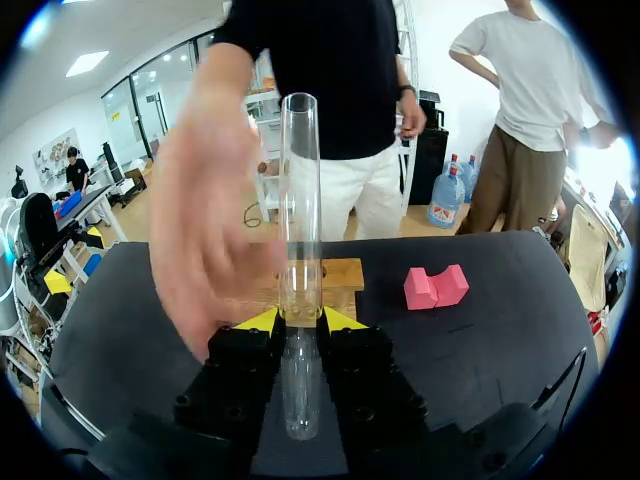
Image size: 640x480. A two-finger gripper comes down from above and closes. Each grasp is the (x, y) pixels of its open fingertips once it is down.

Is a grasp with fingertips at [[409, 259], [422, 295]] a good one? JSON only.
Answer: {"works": false, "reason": "finger_hits_object"}

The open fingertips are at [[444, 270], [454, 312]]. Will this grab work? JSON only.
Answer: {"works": true}

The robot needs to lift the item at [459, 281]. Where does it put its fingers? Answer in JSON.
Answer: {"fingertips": [[429, 320], [434, 269]]}

